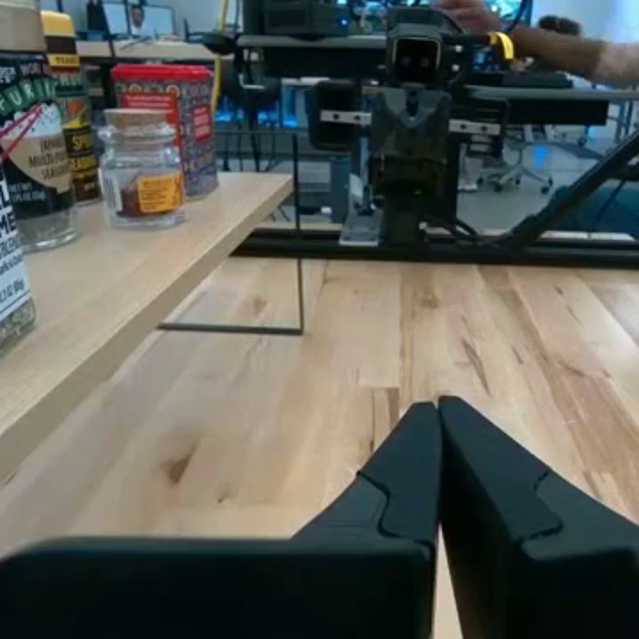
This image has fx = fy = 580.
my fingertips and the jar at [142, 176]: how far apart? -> Distance from the claw tips to the jar at [142, 176] is estimated at 10.2 inches.
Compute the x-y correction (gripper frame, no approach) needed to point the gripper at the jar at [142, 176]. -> In the gripper's own frame, pointing the fingers straight at the jar at [142, 176] calls for a shift of 5.6 inches left and 1.0 inches up.
